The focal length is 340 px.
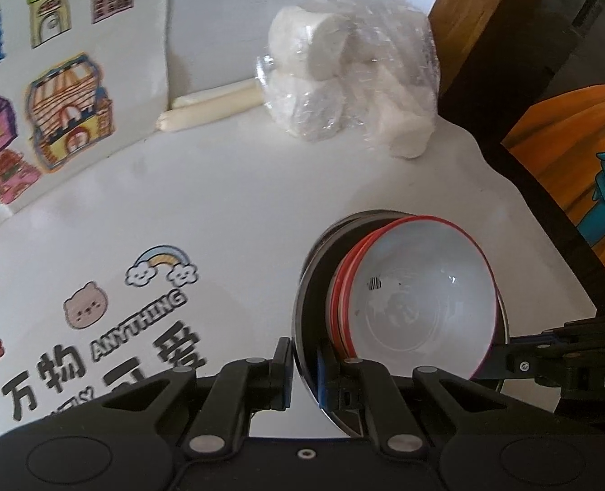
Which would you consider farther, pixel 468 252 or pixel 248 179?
pixel 248 179

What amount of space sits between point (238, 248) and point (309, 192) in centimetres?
9.0

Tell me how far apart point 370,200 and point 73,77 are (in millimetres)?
297

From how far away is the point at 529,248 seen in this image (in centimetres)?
35.0

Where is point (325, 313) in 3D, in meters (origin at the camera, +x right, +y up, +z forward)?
(0.010, -0.029, 0.142)

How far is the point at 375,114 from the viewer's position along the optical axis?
32.3 cm

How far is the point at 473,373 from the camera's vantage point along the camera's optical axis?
14.1 centimetres

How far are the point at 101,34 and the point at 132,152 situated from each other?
12.8cm

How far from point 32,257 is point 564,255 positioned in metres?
0.892

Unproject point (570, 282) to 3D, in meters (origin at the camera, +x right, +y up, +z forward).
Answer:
(0.357, -0.044, 0.344)

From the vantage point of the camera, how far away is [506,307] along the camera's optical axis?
301mm

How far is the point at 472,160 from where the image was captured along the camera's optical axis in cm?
39.7

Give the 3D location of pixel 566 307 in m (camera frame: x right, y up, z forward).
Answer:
(0.330, -0.072, 0.322)

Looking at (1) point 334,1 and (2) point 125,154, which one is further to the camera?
(2) point 125,154

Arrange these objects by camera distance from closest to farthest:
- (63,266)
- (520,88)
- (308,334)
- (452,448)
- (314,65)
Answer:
(452,448) < (308,334) < (63,266) < (314,65) < (520,88)

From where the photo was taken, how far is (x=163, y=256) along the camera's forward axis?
255mm

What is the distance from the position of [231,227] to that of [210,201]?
34 mm

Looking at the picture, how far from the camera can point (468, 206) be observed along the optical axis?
35.6 cm

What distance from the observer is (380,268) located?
165 millimetres

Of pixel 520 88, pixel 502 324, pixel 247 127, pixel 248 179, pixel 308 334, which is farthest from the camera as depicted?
pixel 520 88

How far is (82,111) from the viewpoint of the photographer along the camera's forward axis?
0.233 m

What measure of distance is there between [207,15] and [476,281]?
1.007ft

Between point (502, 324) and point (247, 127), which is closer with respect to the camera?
point (502, 324)
